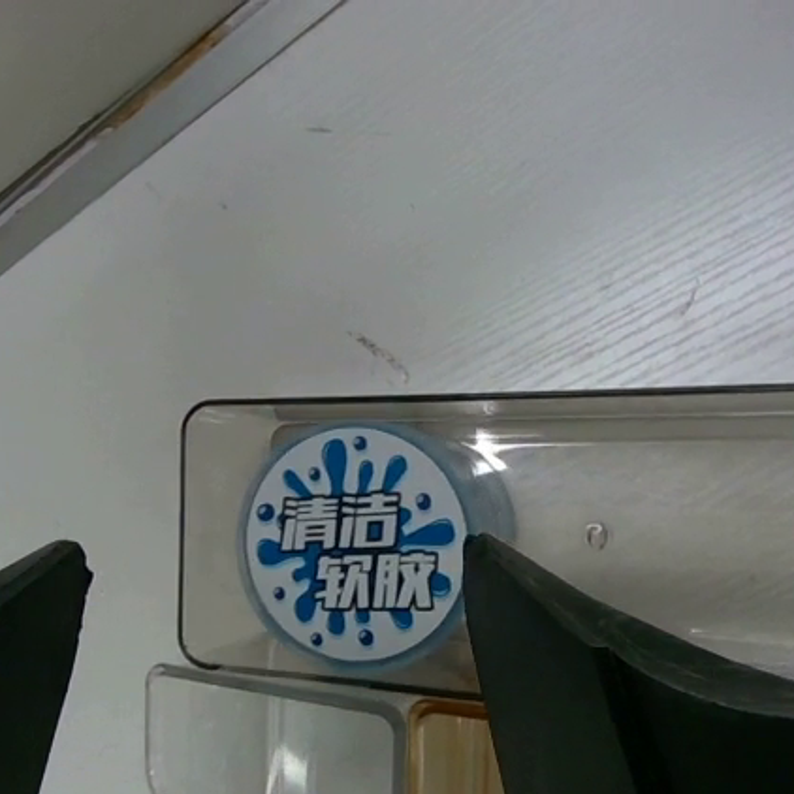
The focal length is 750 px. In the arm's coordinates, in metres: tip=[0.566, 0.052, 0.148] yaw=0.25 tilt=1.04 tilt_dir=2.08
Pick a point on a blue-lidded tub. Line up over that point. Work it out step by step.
Blue-lidded tub: pixel (356, 544)
Going straight down, the gripper lands at: (347, 550)
Offset right in the image ≈ 0.002 m
Offset up in the image ≈ 0.001 m
Image right, in the arm's axes = (cos(yaw), sin(yaw)) = (cos(0.25), sin(0.25)) = (0.969, 0.247)
Image up, in the arm's axes = (-sin(yaw), cos(yaw)) = (-0.247, 0.969)
Move = offset right · image right + offset up · image up = 0.002 · (0.969, 0.247) + 0.001 · (-0.247, 0.969) = (0.002, 0.001) m
Target = tip + move = (0.566, 0.052) + (0.002, 0.001) = (0.568, 0.053) m
Distance to move = √(0.002² + 0.001²) = 0.002 m
Lined up already (within 0.02 m)? 0.002 < 0.02, so yes
